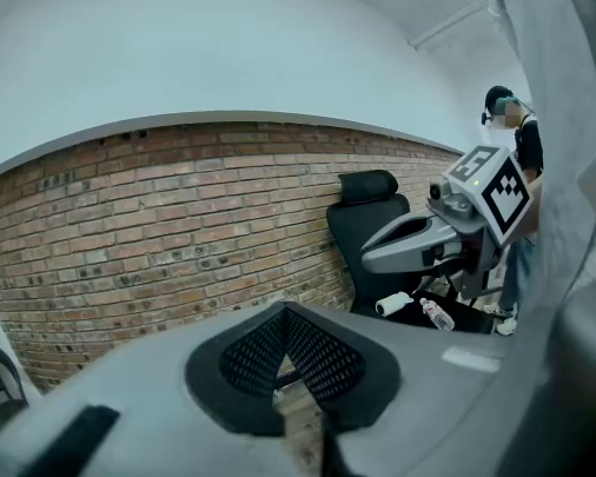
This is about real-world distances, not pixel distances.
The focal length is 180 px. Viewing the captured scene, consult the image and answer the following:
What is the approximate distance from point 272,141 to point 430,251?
81.6 centimetres

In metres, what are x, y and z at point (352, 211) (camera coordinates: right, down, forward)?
(0.269, -0.129, 0.849)

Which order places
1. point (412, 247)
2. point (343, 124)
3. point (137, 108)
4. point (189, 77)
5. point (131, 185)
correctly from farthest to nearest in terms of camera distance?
point (343, 124)
point (131, 185)
point (189, 77)
point (137, 108)
point (412, 247)

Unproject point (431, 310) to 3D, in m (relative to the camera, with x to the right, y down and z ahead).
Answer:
(0.624, 0.345, 0.721)

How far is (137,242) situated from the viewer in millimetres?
544

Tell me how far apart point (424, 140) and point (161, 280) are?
2.089 m

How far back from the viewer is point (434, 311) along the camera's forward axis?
0.710 metres

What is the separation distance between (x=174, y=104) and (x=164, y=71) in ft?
0.557

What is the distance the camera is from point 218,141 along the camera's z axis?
651 mm

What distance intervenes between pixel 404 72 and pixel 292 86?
47.46 inches

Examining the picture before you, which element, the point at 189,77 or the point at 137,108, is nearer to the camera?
the point at 137,108

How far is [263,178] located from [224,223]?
27.0 cm

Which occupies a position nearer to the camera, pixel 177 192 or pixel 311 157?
pixel 177 192

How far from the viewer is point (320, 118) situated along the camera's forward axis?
2.417 ft

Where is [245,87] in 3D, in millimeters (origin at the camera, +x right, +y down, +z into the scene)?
(-196, -594, 534)

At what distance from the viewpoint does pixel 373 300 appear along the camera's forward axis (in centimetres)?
84.3

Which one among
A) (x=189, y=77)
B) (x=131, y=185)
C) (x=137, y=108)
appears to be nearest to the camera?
(x=137, y=108)

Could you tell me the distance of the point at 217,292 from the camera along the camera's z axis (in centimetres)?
72.1

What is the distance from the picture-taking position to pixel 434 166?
5.284 ft

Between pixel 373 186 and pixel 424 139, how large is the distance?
102.0 centimetres

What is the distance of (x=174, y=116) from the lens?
1.491 ft

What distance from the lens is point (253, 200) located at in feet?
2.489

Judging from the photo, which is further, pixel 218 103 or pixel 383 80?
pixel 383 80
